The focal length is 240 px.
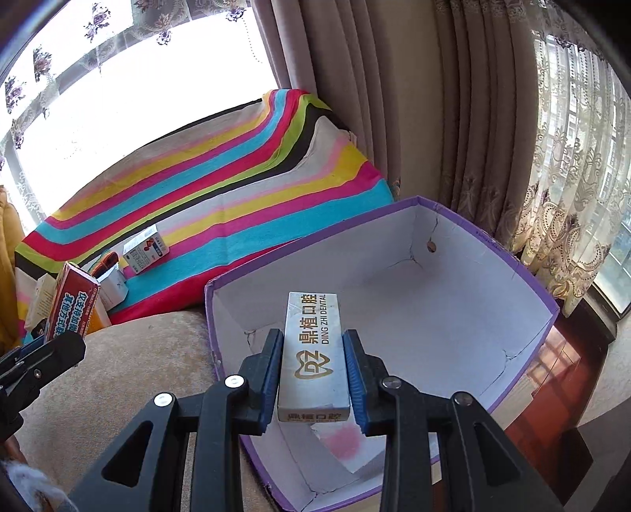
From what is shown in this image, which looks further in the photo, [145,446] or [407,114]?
[407,114]

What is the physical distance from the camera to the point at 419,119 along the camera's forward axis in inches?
24.05

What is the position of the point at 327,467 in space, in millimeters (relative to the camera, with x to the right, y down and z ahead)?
(15, 176, 167)

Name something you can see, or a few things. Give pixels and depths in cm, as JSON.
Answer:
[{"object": "purple box", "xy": [513, 256], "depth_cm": 19.4}]

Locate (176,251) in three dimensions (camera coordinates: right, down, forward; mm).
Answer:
(-199, -31, 319)

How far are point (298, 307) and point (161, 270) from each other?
262 millimetres

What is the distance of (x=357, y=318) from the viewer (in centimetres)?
30.8

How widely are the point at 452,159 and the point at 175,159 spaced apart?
92.3 centimetres

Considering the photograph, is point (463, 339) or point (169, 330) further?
point (463, 339)

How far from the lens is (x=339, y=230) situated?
281mm

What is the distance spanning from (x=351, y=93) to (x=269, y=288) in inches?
17.13

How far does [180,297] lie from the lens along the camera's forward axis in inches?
9.84

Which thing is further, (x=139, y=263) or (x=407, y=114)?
(x=407, y=114)

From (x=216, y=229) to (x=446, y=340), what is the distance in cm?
35.1

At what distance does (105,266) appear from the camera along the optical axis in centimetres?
29.2

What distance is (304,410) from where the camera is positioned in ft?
0.28

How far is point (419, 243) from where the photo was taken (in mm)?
341

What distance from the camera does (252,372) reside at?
82 millimetres
